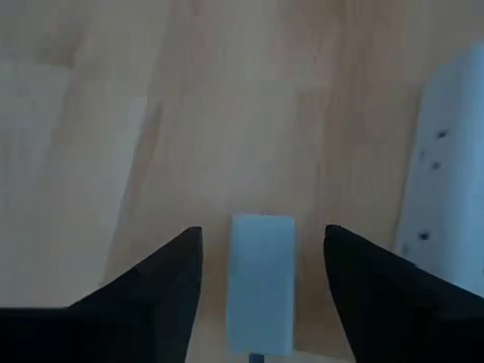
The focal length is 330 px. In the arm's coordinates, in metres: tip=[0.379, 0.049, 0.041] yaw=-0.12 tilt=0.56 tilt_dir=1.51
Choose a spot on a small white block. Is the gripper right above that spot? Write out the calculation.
Small white block: pixel (260, 272)
Spot straight below the gripper: (263, 239)
Offset right in the picture: about -0.002 m
Offset up in the picture: about -0.010 m
Picture right, in the arm's axes = (cos(yaw), sin(yaw)) = (cos(-0.12), sin(-0.12)) = (0.993, -0.120)
Picture up, in the arm's axes = (-sin(yaw), cos(yaw)) = (0.120, 0.993)
Move = offset right * picture right + offset up * picture up = -0.002 * (0.993, -0.120) + (-0.010) * (0.120, 0.993) = (-0.003, -0.010) m
Target = tip + move = (0.379, 0.049) + (-0.003, -0.010) = (0.376, 0.039) m
Length of the move = sqrt((-0.003)^2 + (-0.010)^2) = 0.010 m
Lined up (within 0.02 m)? 0.010 < 0.02, so yes
